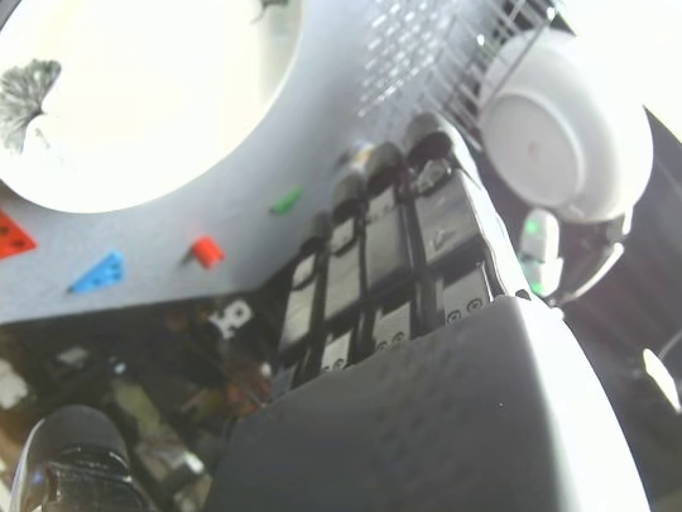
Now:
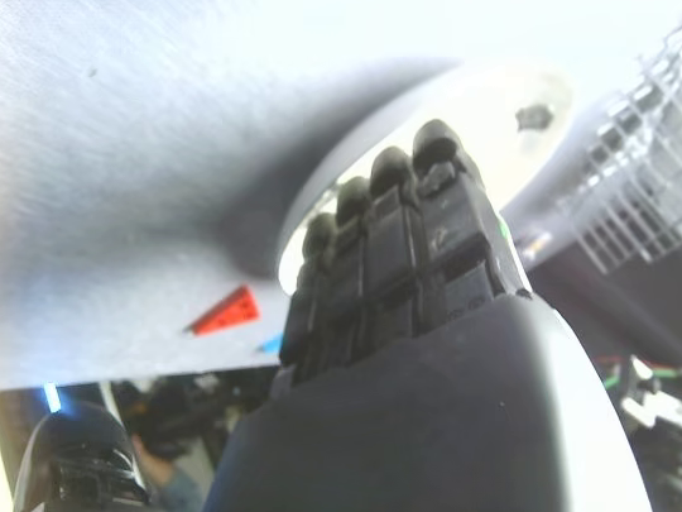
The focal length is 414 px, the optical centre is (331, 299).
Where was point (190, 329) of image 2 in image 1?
out of view
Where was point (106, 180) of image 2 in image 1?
out of view
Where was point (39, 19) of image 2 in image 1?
out of view
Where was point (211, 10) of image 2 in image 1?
out of view
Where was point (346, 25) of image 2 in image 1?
out of view
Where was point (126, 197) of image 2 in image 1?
out of view
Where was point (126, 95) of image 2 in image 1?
out of view
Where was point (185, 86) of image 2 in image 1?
out of view
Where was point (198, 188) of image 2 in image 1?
out of view
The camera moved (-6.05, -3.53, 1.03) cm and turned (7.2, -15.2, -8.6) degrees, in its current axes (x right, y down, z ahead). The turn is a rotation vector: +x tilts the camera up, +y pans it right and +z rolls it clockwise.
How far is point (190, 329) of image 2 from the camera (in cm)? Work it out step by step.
Same point in image 1: out of view, so can't triangulate
Depth by eye ≈ 29.3 cm
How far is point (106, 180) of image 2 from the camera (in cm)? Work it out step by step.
Same point in image 1: out of view, so can't triangulate
Depth by eye ≈ 14.4 cm
